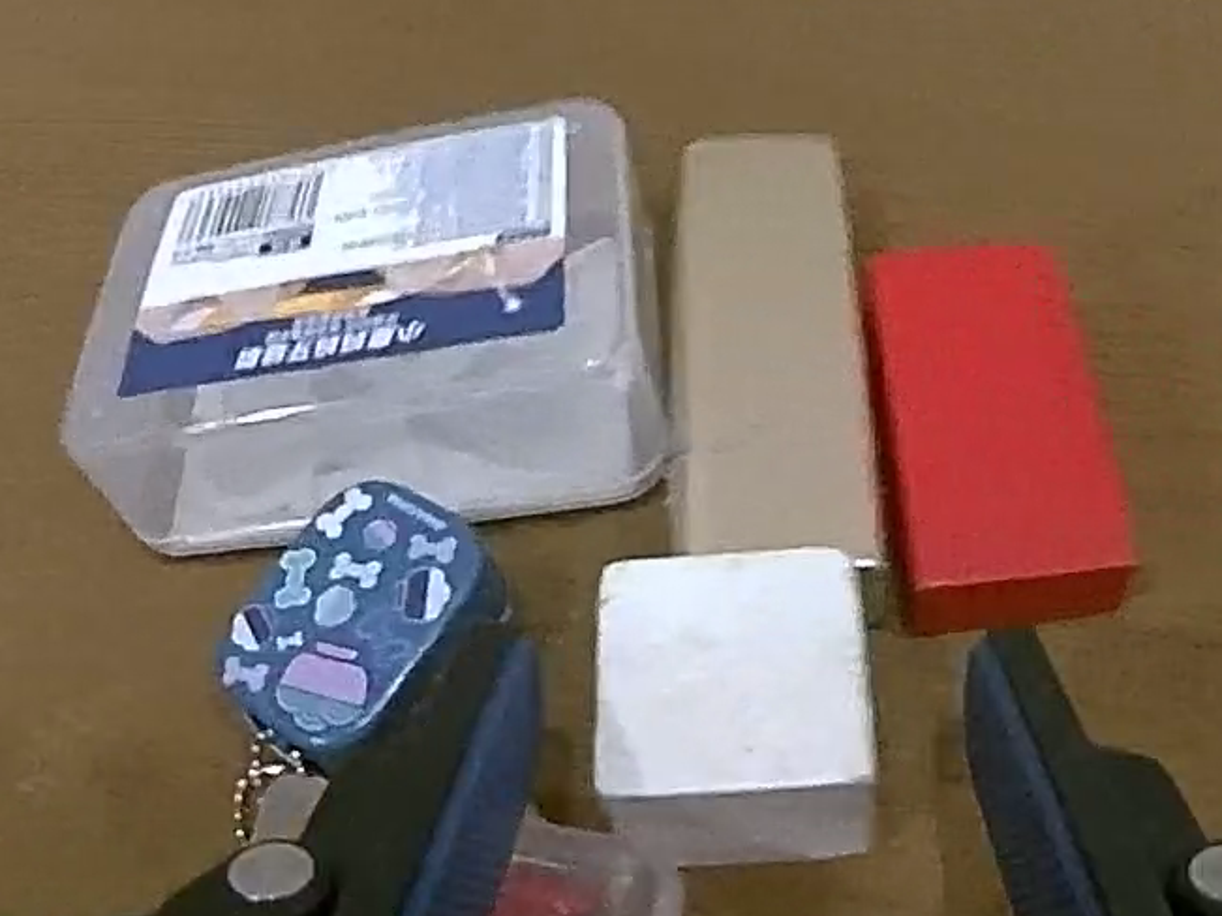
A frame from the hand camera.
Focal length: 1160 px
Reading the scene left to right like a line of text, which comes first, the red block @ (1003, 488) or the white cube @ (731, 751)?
The white cube.
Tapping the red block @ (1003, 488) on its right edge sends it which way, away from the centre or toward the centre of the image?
Toward the centre.
